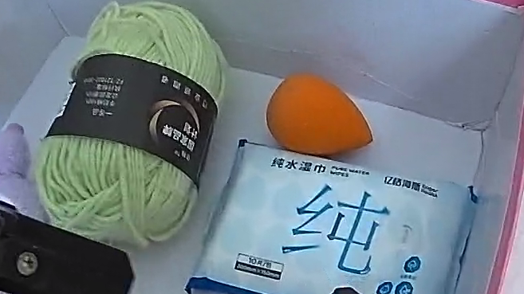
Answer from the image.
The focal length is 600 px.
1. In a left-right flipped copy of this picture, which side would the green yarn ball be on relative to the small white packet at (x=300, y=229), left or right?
right
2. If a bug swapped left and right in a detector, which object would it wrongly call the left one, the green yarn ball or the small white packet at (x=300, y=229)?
the small white packet
